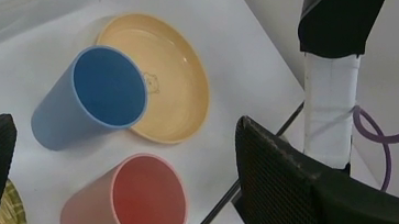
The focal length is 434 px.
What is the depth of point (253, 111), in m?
0.749
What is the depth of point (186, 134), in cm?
61.5
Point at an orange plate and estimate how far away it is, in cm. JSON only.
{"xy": [172, 81], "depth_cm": 65.6}
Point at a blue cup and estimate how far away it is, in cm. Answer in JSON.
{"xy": [90, 95], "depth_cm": 48.4}
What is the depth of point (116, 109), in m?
0.462
